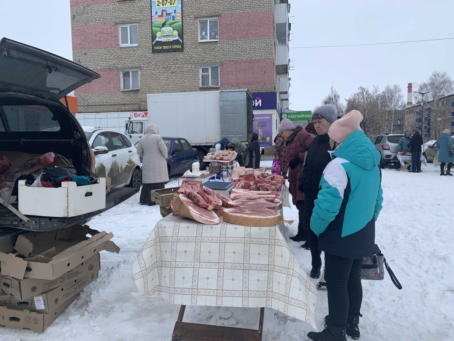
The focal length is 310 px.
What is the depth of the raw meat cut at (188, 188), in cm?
309.4
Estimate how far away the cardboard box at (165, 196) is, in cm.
397.3
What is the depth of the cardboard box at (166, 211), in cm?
383.6
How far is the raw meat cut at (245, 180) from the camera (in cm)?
448.4
